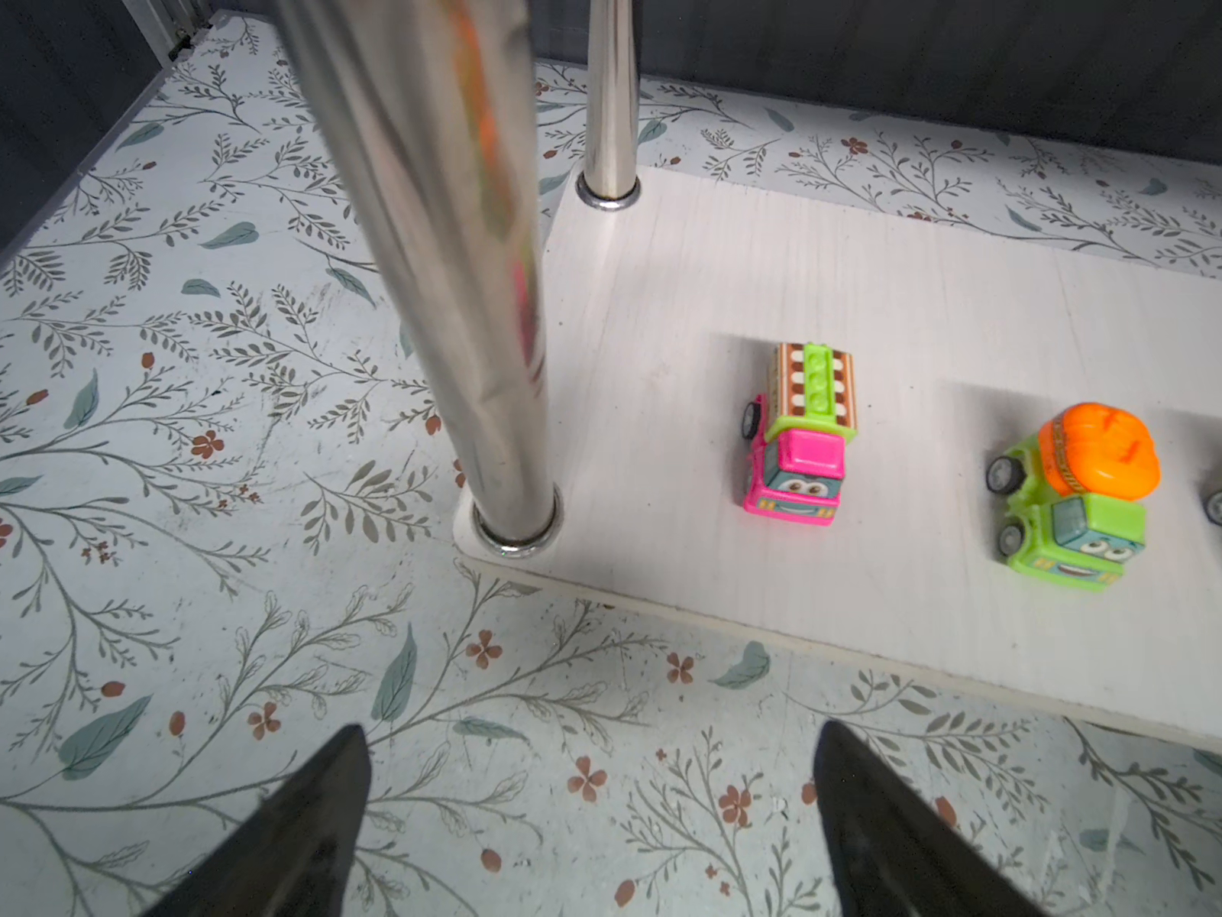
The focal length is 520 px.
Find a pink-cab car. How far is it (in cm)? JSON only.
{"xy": [801, 415], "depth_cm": 15.9}
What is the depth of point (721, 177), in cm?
35.5
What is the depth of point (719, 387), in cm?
20.2
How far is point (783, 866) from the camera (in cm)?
19.1
